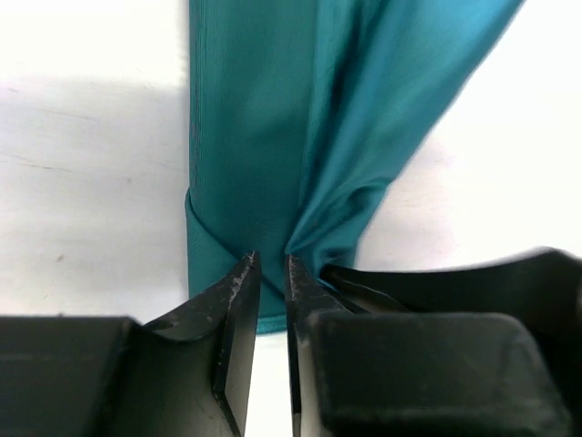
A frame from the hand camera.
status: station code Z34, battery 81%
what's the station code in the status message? the station code is Z34.
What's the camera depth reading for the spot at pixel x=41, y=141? about 14.5 cm
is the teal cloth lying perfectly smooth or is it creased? creased and partly folded
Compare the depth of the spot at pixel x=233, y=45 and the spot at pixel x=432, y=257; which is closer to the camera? the spot at pixel x=233, y=45
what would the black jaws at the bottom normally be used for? they're used for gripping and picking things up.
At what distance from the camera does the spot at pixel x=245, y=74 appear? about 15.5 cm
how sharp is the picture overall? it's a bit soft and blurry, especially toward the edges.
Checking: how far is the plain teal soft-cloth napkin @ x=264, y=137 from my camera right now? about 16.3 cm
